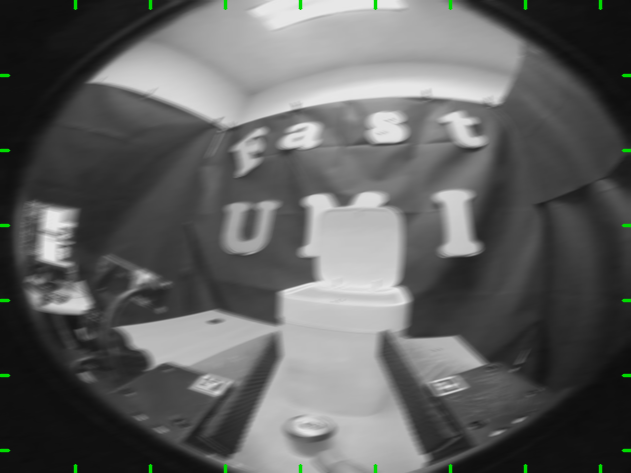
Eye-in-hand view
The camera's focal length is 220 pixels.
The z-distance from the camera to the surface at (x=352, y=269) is 459 mm.
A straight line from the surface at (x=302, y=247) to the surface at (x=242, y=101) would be 2034 mm long.
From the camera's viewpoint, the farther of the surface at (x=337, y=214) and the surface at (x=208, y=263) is the surface at (x=208, y=263).
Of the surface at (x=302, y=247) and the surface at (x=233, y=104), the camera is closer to the surface at (x=302, y=247).
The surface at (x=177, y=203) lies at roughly 988 mm from the camera.
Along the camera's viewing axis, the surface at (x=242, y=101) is 1697 mm out.
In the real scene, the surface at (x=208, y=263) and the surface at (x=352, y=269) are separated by 845 mm, point to point.
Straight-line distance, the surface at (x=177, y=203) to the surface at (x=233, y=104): 1444 mm.
